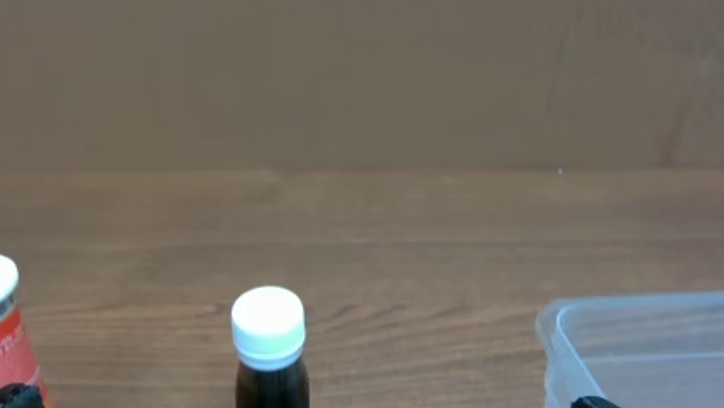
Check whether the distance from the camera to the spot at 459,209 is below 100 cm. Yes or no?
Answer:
yes
